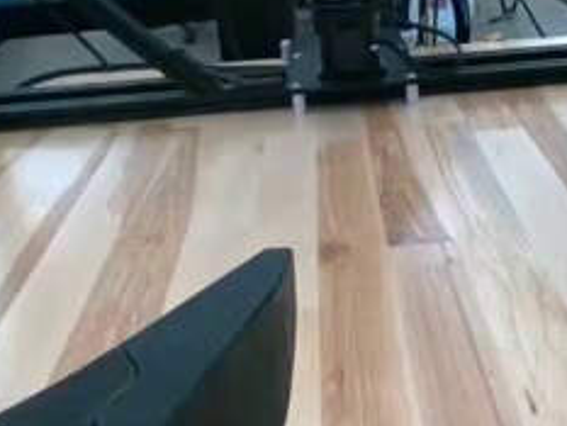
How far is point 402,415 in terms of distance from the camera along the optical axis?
352mm

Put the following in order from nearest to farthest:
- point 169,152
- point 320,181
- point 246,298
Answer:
point 246,298
point 320,181
point 169,152

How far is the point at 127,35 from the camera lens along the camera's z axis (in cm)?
74.2

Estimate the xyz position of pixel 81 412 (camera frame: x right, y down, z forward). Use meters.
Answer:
(-0.015, 0.016, 0.066)

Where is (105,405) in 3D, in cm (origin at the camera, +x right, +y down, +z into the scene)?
(-1.4, 1.5, 6.7)

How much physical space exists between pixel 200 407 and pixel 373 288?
0.382 m

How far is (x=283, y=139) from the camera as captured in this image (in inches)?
26.21

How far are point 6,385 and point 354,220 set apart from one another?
0.745ft

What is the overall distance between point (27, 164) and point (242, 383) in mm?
623

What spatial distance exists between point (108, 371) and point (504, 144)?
573 millimetres

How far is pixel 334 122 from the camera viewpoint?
690 mm

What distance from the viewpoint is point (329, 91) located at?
73.1 cm

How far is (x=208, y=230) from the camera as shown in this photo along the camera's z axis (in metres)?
0.534

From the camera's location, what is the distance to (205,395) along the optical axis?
73 mm

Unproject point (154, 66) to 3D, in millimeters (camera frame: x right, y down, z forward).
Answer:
(-119, -139, 758)

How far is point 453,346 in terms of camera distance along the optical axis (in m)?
0.391

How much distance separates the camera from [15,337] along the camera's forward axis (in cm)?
44.4

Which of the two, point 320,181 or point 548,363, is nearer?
point 548,363

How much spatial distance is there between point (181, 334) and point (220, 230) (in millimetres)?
453

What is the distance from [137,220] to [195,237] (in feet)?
0.176

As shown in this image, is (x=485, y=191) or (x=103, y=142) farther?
(x=103, y=142)

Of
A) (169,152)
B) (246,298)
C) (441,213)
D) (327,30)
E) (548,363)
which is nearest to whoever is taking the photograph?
(246,298)

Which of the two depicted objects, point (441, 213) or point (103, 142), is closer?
point (441, 213)
